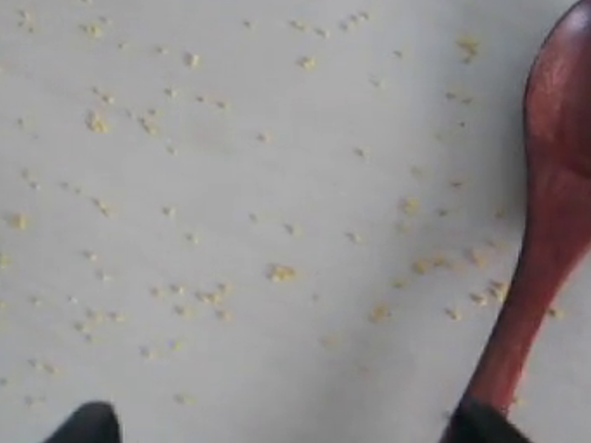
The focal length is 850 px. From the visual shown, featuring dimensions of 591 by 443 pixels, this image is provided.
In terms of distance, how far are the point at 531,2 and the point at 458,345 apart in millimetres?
94

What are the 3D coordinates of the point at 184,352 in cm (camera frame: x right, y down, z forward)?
(-2.4, 2.8, 18.4)

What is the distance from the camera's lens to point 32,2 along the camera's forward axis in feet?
0.75

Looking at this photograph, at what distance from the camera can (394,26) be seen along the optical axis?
0.717 feet

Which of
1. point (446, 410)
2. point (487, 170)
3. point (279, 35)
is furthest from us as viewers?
point (279, 35)

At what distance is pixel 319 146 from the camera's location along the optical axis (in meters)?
0.20

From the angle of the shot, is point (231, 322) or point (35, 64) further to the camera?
point (35, 64)

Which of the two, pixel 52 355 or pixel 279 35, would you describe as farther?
pixel 279 35

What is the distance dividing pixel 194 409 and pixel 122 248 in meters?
0.04

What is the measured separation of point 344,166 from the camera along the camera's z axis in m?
0.20

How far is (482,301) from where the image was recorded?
0.18 meters

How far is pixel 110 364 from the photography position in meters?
0.18

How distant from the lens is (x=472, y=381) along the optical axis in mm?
169

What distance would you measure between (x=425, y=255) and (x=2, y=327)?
9.5 cm

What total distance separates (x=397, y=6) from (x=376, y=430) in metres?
0.11

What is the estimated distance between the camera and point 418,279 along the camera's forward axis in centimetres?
18.8

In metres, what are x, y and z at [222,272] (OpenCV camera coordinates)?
(-0.016, 0.012, 0.192)

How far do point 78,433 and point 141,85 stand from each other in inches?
5.07

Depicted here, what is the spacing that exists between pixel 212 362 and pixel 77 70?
0.09 metres

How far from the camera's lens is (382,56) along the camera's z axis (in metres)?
0.21

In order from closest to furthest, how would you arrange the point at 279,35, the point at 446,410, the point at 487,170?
the point at 446,410
the point at 487,170
the point at 279,35

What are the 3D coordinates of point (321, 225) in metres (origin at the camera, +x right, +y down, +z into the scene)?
(0.006, 0.001, 0.195)

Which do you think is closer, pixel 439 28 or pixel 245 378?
pixel 245 378
